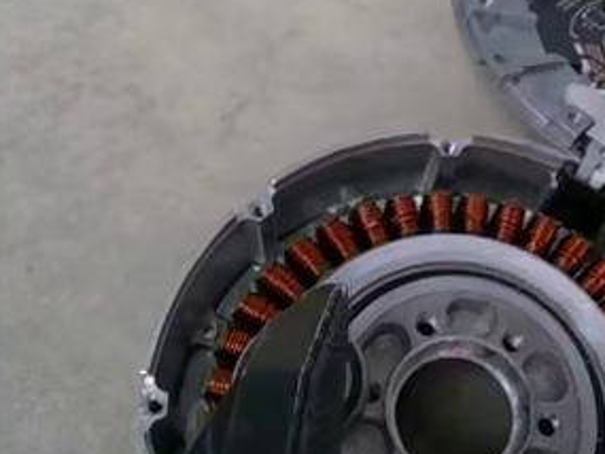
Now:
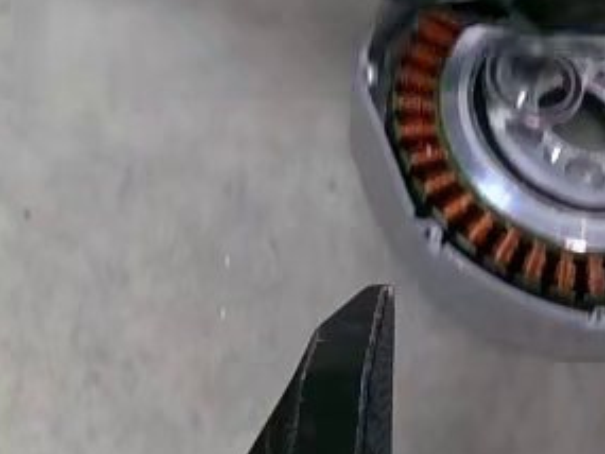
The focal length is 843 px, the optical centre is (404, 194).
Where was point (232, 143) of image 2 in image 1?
out of view
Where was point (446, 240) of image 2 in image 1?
out of view
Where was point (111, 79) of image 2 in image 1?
out of view
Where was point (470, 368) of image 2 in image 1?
out of view
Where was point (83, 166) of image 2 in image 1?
out of view
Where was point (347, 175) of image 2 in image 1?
out of view
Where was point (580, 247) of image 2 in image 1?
out of view
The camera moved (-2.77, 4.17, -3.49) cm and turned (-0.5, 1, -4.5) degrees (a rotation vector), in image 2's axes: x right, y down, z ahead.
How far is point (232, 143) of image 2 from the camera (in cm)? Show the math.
In image 1: out of view, so can't triangulate
Estimated depth ≈ 14.9 cm
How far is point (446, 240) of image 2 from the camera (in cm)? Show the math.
In image 1: out of view, so can't triangulate
Estimated depth ≈ 12.8 cm
